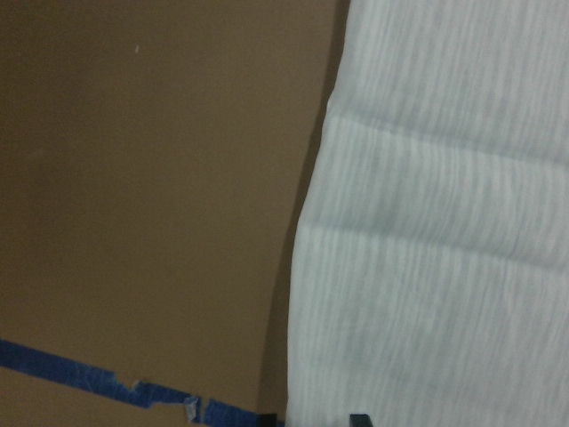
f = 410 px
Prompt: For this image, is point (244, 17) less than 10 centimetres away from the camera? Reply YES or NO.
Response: NO

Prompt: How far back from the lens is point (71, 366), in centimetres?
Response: Roughly 16.0 centimetres.

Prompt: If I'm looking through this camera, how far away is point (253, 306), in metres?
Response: That's 0.163 metres.

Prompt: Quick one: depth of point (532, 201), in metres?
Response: Around 0.164 metres.

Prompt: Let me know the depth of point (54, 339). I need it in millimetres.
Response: Depth: 159 millimetres.

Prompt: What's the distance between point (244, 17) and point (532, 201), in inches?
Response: 5.4 inches or so.

